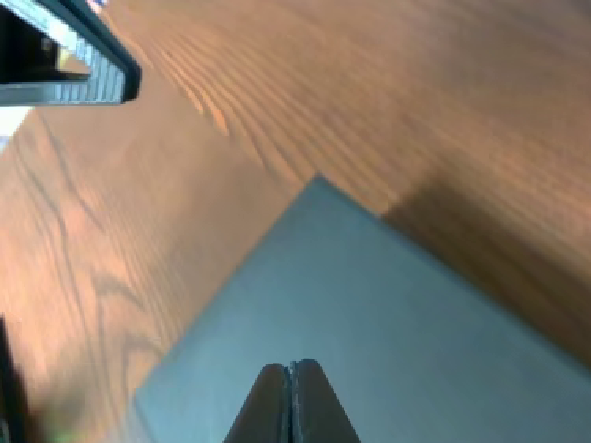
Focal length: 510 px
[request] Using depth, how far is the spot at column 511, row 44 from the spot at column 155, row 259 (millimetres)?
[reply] 372 mm
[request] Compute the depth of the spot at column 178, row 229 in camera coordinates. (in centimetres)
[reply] 51.3 cm
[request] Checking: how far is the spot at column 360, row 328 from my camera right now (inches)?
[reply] 10.1 in
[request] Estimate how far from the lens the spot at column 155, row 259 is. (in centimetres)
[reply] 51.8 cm
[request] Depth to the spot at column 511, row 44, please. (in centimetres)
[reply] 36.5 cm
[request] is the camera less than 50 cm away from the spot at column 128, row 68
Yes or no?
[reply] yes
